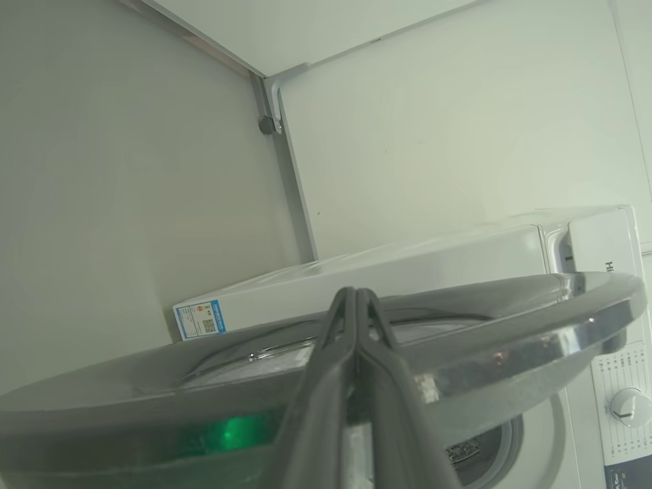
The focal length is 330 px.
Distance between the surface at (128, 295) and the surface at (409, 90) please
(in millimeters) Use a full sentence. From the surface at (128, 295) to the surface at (409, 90) it is 803 millimeters.
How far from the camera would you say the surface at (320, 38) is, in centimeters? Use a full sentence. The camera sees the surface at (320, 38) at a depth of 86.9 centimeters.
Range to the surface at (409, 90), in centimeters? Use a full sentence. The distance between the lens and the surface at (409, 90) is 87.0 centimeters.
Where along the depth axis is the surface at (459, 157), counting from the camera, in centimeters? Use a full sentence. Along the camera's viewing axis, the surface at (459, 157) is 83.9 centimeters out.
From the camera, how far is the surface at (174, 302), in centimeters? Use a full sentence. Relative to the camera, the surface at (174, 302) sits at a depth of 65.7 centimeters.
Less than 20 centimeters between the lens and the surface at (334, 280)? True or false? false
